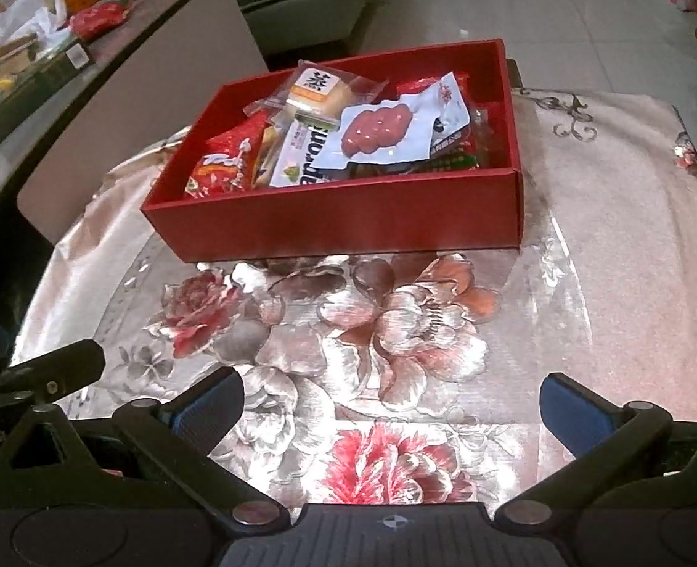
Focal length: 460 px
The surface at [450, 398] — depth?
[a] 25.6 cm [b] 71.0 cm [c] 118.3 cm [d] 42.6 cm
a
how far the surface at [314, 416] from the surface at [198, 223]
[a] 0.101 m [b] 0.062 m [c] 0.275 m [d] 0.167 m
d
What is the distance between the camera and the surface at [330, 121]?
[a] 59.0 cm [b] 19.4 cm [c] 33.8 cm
c
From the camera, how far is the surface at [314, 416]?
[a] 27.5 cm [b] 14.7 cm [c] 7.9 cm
a
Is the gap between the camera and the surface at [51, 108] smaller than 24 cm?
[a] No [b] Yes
a
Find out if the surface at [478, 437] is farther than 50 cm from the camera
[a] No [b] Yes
a
